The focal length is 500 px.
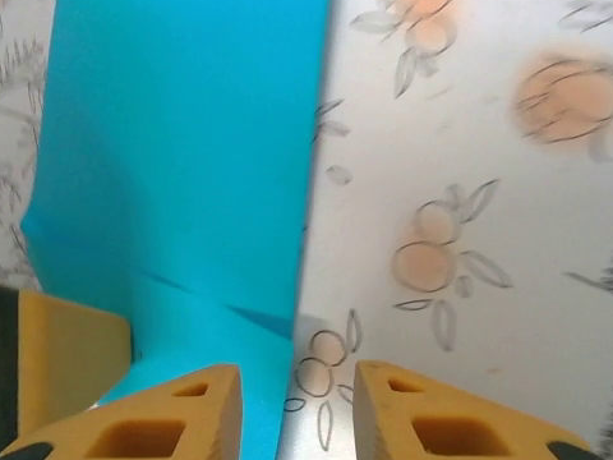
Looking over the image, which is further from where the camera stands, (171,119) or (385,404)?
(171,119)

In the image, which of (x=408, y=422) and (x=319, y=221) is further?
(x=319, y=221)

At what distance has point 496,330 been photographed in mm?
105

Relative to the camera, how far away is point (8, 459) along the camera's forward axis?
0.062m

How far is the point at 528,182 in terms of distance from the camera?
0.103 meters

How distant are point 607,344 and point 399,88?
6.7 cm

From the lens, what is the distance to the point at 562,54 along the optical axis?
0.329 feet

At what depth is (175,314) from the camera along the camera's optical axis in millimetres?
136

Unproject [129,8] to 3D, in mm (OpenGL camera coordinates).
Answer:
(-52, 66, -144)

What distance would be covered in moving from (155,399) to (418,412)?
0.039 meters

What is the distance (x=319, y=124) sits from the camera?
121 mm

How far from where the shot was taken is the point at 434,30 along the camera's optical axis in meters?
0.110

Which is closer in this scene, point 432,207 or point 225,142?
point 432,207

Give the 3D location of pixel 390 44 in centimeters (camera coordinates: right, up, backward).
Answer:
(1.9, 4.3, -11.4)

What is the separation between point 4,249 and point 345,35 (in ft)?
0.432

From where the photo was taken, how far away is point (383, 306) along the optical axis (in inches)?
4.51
